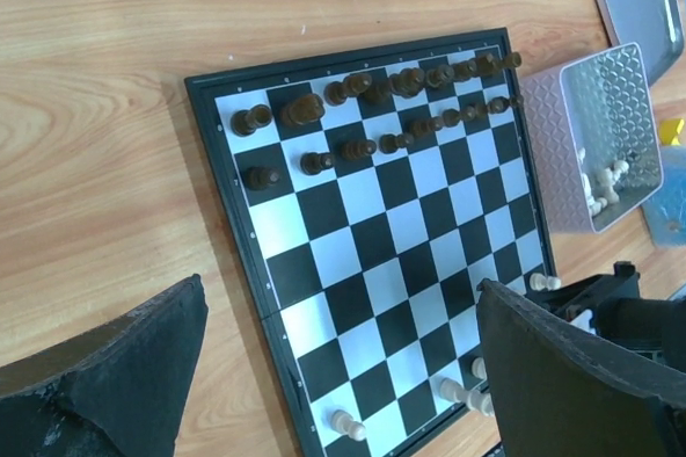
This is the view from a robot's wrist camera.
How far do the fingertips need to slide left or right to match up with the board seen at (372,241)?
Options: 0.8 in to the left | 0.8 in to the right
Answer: 0.8 in to the right
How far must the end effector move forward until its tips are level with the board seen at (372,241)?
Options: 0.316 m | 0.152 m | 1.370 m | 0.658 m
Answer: 0.152 m
